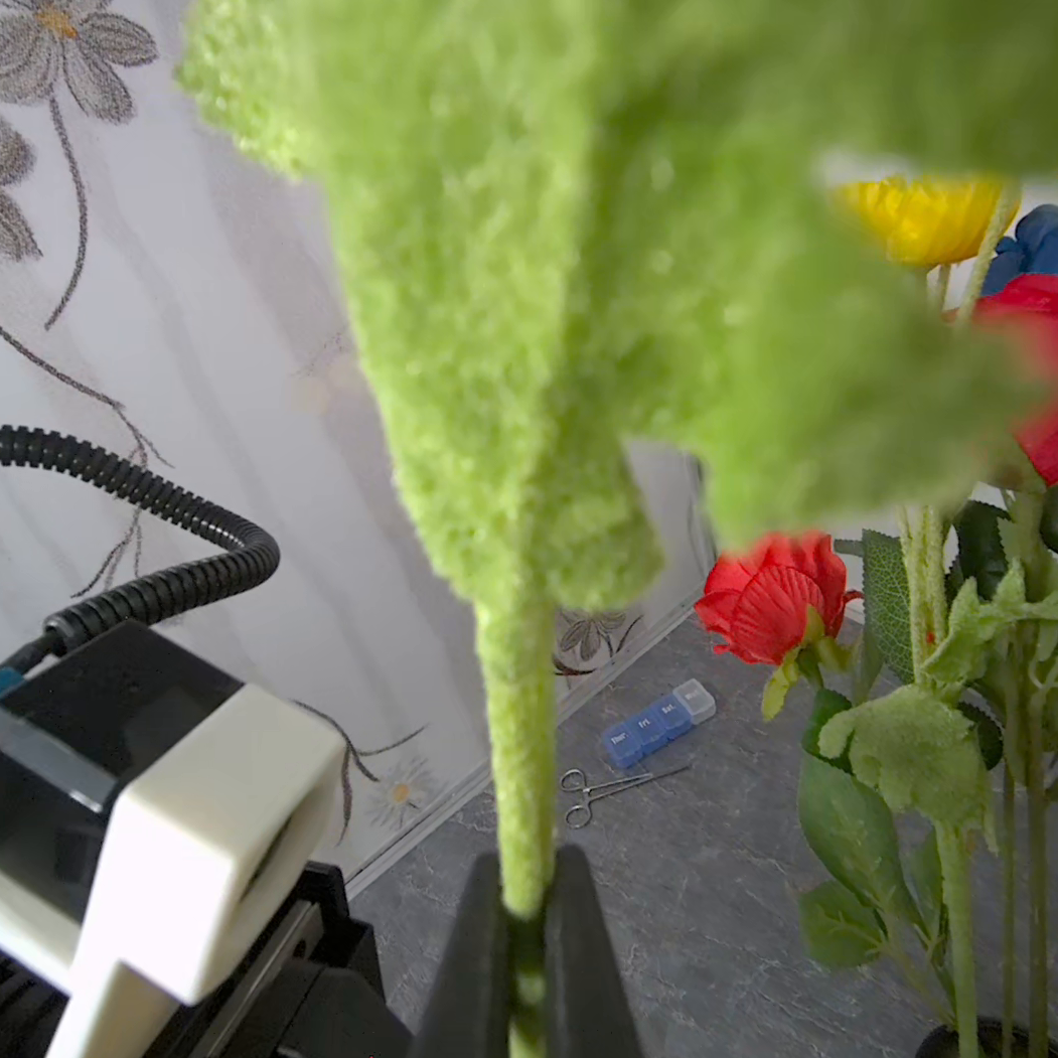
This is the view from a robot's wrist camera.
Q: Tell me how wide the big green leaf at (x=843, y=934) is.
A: 3.0 centimetres.
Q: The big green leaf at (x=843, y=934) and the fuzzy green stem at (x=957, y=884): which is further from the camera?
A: The big green leaf.
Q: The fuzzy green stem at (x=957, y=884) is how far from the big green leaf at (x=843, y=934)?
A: 5.8 centimetres.
